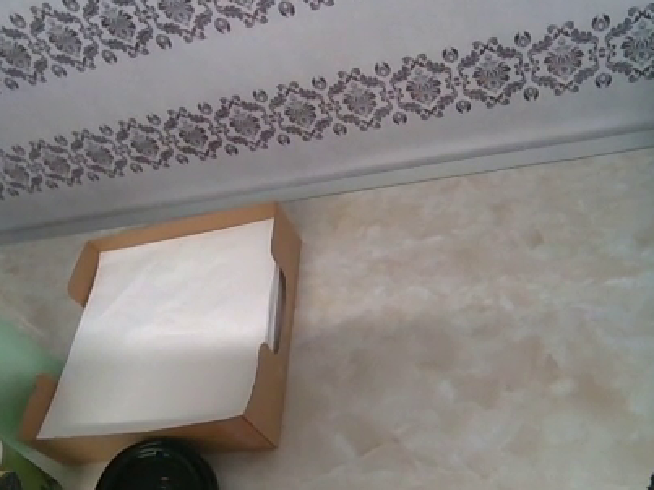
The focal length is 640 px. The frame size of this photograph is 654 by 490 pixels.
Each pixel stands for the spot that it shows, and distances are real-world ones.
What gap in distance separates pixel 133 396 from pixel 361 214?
25.6 cm

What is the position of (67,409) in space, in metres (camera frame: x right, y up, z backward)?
(-0.217, -0.138, -0.531)

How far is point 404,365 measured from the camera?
48.6 centimetres

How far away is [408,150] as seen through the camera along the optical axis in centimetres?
62.8

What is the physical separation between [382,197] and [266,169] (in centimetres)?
14.1

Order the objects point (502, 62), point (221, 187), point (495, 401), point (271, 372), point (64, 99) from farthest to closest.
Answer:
point (221, 187)
point (64, 99)
point (502, 62)
point (271, 372)
point (495, 401)

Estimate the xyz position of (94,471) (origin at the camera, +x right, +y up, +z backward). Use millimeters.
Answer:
(-193, -188, -525)

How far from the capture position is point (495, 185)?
1.853ft

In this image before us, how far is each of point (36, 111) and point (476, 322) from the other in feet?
1.599

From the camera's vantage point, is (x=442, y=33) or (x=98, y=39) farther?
(x=98, y=39)

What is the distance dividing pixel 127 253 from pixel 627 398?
1.497ft

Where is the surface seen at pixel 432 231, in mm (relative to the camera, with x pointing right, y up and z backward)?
(92, 12, -558)

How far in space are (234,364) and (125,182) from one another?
321 mm

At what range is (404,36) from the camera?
533 mm

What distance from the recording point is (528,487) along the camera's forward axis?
0.400 meters

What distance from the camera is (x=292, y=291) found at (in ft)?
1.839

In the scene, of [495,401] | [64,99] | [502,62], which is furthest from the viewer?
[64,99]

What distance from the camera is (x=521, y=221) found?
53.1 centimetres

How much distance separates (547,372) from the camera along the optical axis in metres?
0.442

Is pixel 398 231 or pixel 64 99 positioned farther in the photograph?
pixel 64 99

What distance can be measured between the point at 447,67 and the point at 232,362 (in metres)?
0.306

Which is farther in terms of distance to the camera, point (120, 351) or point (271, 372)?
point (120, 351)

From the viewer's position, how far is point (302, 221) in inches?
24.59
